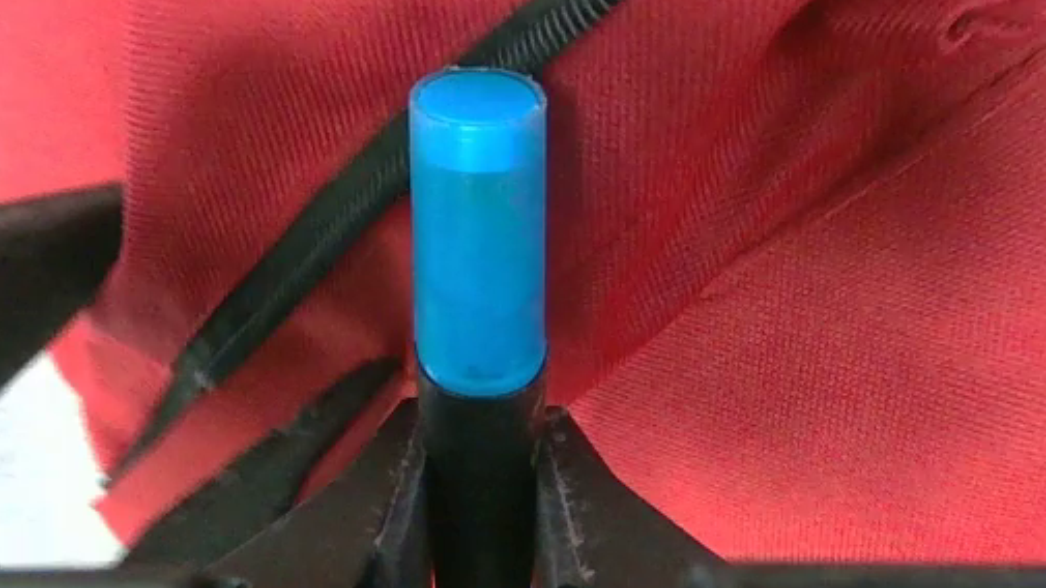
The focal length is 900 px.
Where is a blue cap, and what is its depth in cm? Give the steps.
Pixel: (475, 106)
Opposite edges: (478, 69), (478, 396)
Span in the image = 396 - 69 = 327 px
Actual span ≈ 3.6 cm
Depth = focal length · actual span / span in the image = 900 · 3.6 / 327 = 9.9 cm
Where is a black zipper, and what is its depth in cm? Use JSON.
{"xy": [572, 3], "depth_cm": 9.8}
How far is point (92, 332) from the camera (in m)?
0.186
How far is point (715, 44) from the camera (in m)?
0.099
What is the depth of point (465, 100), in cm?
9.3
